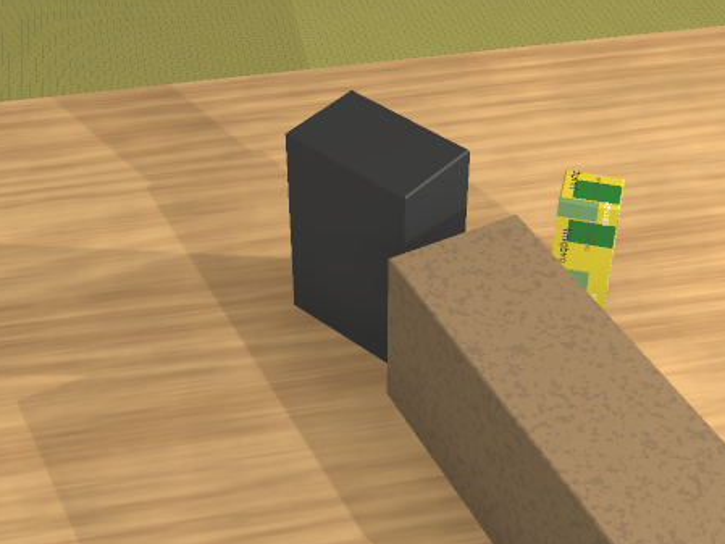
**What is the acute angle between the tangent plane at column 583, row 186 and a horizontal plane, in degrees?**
0 deg

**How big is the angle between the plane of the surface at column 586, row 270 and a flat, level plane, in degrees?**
90 deg

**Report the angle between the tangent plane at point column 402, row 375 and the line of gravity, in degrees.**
0 deg

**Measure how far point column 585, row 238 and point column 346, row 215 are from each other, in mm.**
112 mm

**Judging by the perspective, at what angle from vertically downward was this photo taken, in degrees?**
47 deg

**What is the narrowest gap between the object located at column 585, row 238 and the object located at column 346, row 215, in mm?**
42 mm

